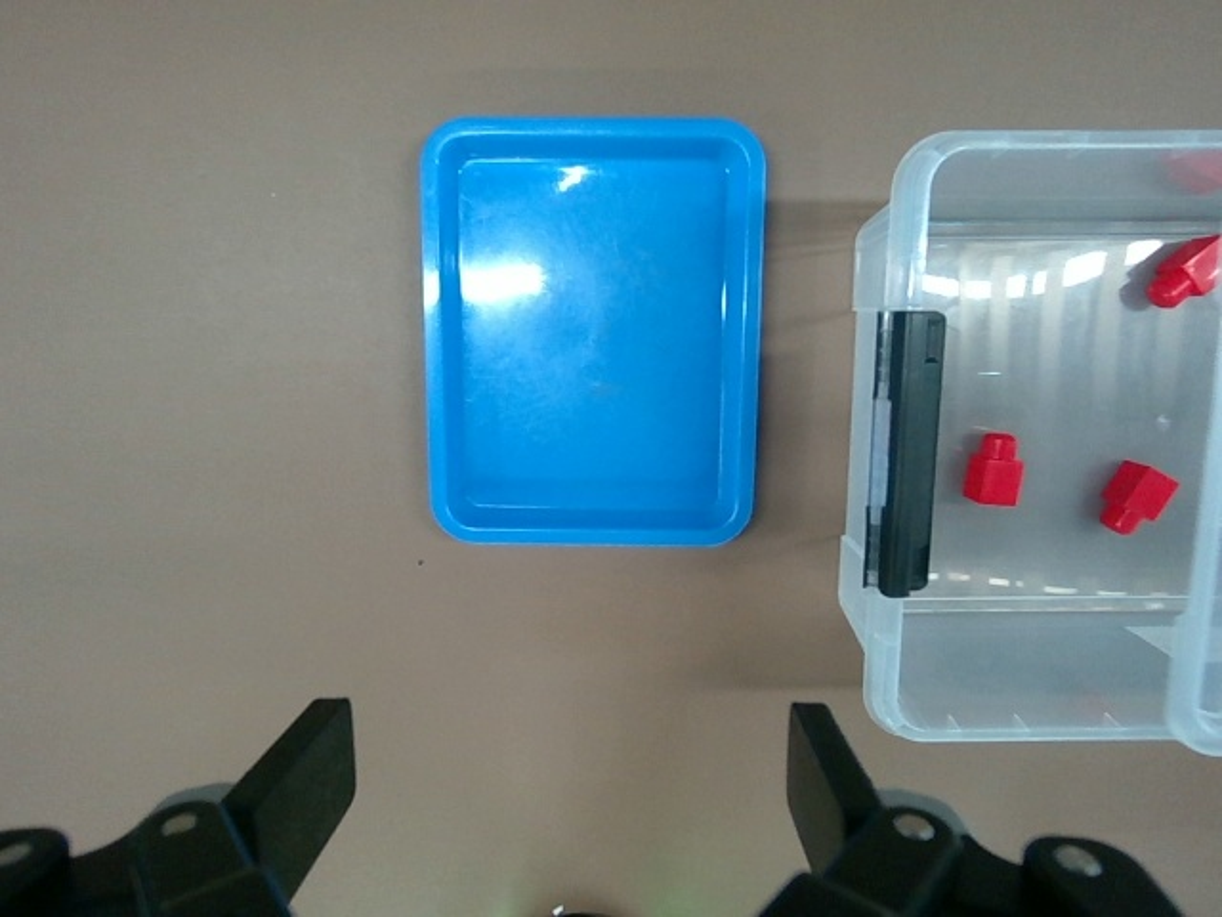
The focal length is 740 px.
1. Planning a pinch grasp on the blue tray: how wide is it (cm)?
26.3
2. What is the depth value of the blue tray (cm)?
59.6
